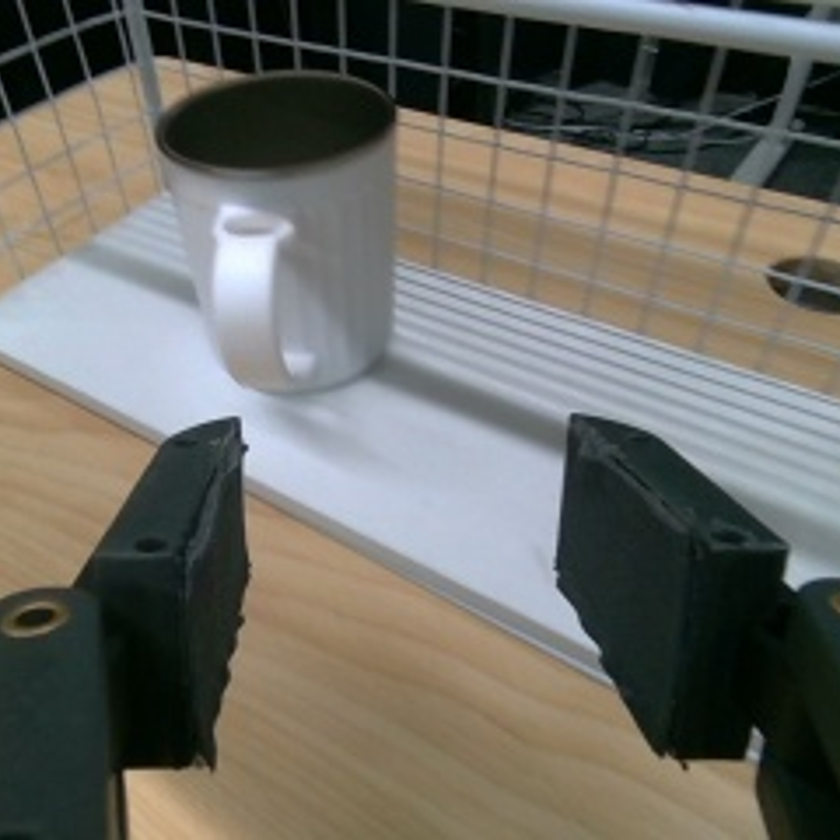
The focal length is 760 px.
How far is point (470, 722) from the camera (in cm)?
23.3
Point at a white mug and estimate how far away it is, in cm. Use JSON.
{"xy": [278, 141], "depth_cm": 31.1}
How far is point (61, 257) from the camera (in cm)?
40.4
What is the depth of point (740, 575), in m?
0.071
